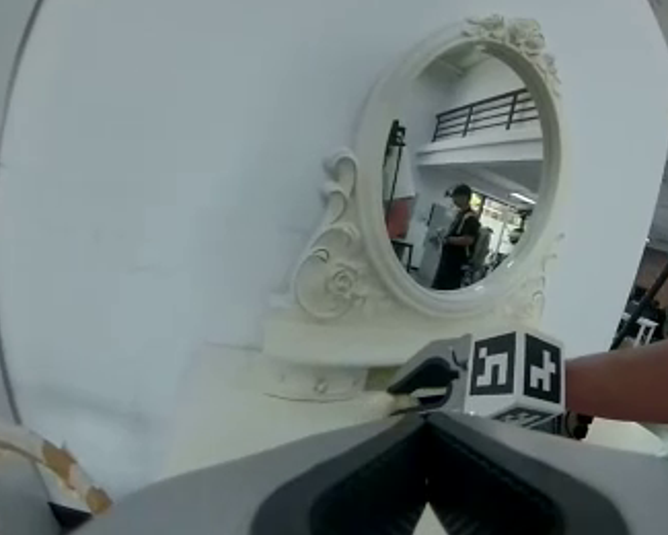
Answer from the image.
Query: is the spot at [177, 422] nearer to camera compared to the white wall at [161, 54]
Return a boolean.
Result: True
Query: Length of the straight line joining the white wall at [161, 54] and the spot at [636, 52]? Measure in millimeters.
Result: It comes to 1505 mm.
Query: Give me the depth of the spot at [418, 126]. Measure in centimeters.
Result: It's 62.8 cm away.
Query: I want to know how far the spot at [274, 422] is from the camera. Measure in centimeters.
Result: It's roughly 48.0 cm from the lens.
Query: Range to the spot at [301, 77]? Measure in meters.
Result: It's roughly 0.563 m from the lens.
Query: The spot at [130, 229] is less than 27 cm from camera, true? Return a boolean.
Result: False
